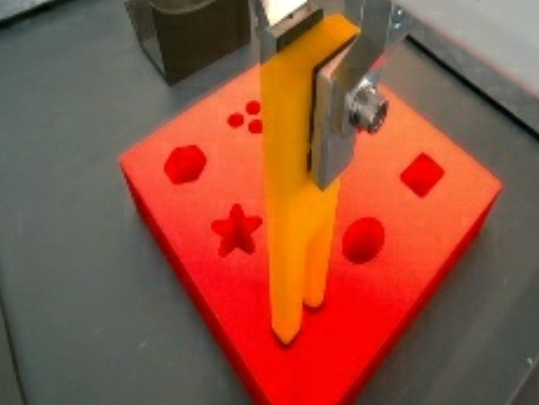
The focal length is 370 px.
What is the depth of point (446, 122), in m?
0.408
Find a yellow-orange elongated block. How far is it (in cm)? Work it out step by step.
Position in the image: (301, 214)
Endpoints: (278, 335), (310, 32)
Span in the image = √((310 − 278)² + (335 − 32)²) = 305 px
Actual span ≈ 14.1 cm
Depth = focal length × actual span ÷ span in the image = 370 × 14.1 ÷ 305 = 17.1 cm
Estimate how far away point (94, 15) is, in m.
0.514
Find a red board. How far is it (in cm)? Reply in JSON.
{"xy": [411, 204], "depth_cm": 28.8}
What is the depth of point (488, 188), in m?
0.296
